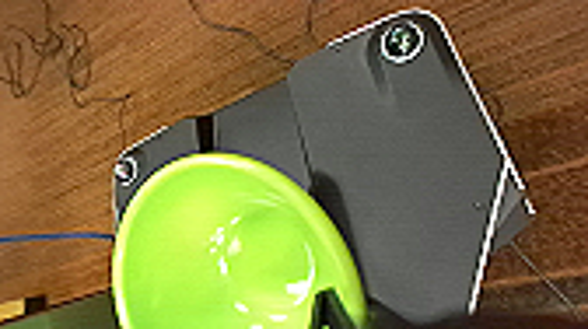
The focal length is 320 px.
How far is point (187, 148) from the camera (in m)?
0.577
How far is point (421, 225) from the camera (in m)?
0.376
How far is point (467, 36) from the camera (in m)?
0.631
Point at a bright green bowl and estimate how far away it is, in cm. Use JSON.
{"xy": [232, 250], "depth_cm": 15.9}
